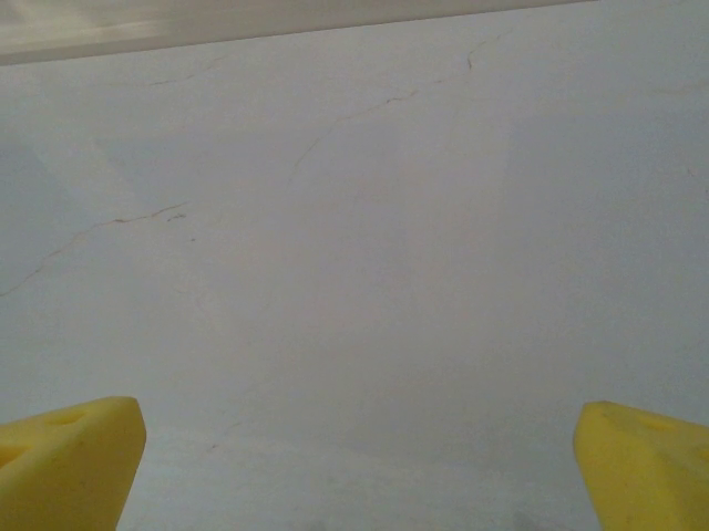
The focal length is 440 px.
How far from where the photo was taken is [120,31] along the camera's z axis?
0.441 meters

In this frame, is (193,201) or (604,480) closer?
(604,480)

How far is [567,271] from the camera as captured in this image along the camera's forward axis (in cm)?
18.6

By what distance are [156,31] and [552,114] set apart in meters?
0.390

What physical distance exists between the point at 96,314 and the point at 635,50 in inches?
14.03

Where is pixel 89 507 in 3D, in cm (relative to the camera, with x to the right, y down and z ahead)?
(-4.7, 4.3, 7.7)

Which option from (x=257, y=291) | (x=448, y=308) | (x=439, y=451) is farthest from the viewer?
(x=257, y=291)

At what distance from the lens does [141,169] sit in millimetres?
295

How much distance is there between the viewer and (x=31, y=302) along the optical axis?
9.25 inches

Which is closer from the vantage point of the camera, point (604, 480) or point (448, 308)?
point (604, 480)

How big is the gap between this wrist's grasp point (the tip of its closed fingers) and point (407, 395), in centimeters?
7.6

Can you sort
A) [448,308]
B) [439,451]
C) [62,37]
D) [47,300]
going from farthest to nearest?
[62,37]
[47,300]
[448,308]
[439,451]

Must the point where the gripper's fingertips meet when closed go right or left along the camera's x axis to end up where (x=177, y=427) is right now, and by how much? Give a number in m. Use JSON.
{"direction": "left", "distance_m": 0.072}

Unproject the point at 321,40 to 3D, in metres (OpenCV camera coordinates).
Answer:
(-0.026, -0.190, 0.365)

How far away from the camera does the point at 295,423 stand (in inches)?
6.58

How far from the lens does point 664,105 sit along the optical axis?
240 millimetres

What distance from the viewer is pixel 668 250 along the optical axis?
183 mm

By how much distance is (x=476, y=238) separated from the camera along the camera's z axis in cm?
20.7

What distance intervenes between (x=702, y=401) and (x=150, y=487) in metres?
0.199

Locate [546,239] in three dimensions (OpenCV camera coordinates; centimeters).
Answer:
(8.9, -1.2, 19.9)

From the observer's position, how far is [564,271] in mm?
187

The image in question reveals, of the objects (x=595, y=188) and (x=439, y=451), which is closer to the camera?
(x=439, y=451)

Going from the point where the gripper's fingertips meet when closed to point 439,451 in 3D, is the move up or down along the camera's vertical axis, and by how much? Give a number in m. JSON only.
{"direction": "down", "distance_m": 0.032}

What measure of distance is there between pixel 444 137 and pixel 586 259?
0.111 meters

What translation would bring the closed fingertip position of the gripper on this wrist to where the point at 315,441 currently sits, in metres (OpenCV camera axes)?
(-0.015, 0.032, 0.068)

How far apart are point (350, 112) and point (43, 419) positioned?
0.255m

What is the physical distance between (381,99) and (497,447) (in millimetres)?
230
